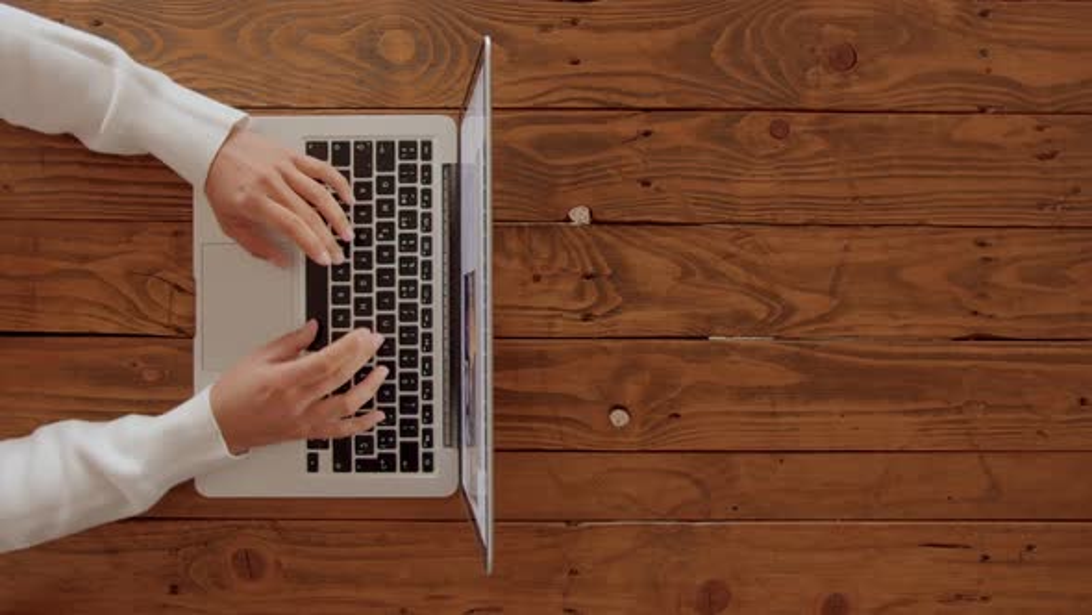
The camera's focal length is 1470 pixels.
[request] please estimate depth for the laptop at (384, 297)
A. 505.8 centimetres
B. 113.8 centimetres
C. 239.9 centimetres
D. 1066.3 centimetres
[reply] B
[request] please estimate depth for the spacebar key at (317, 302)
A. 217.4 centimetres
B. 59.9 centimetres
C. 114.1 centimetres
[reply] C
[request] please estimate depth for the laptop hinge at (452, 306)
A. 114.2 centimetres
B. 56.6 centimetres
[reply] A
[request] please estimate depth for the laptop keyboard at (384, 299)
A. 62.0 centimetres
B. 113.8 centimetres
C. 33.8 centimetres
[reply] B
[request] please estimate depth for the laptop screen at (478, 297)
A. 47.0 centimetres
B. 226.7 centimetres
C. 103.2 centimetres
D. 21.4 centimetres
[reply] C
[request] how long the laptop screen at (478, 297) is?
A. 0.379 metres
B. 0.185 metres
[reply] A
